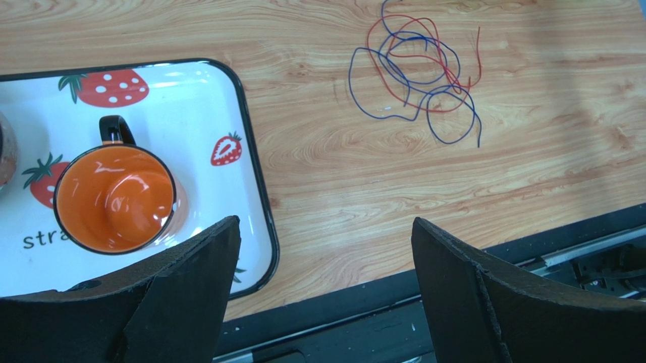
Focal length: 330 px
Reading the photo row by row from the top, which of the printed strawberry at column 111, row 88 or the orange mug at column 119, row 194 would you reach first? The printed strawberry
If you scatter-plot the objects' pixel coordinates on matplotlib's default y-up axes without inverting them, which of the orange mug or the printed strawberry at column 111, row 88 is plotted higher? The orange mug
